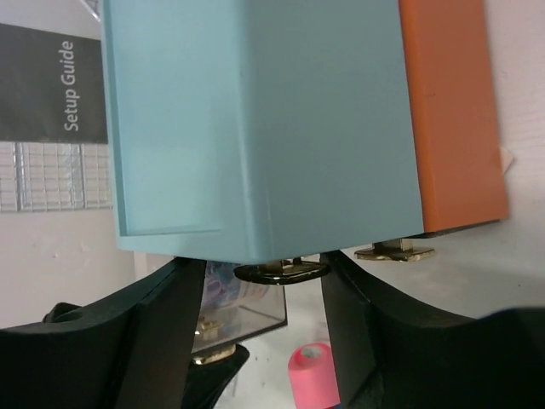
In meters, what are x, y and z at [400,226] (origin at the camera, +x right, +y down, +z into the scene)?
(0.041, 0.006, 0.109)

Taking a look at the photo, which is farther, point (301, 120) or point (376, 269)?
point (376, 269)

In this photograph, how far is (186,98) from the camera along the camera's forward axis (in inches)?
4.21

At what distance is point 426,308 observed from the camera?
0.078 metres

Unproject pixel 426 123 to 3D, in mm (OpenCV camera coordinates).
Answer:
(55, -30, 121)

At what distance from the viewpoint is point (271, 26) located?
85 mm

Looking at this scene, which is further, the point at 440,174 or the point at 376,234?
the point at 440,174

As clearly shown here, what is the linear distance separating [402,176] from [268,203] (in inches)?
2.15

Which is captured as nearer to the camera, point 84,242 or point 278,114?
point 278,114

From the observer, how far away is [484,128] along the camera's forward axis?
0.151m

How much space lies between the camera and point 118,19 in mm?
182

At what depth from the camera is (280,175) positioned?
0.272ft

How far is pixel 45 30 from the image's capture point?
0.270 metres

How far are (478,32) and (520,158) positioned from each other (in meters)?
0.062

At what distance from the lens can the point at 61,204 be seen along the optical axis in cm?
36.6

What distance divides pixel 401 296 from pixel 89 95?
28.7cm

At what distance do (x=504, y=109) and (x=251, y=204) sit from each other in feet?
0.496

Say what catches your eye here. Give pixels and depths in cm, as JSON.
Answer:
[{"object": "Setup Guide booklet", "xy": [51, 85], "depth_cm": 26.1}]
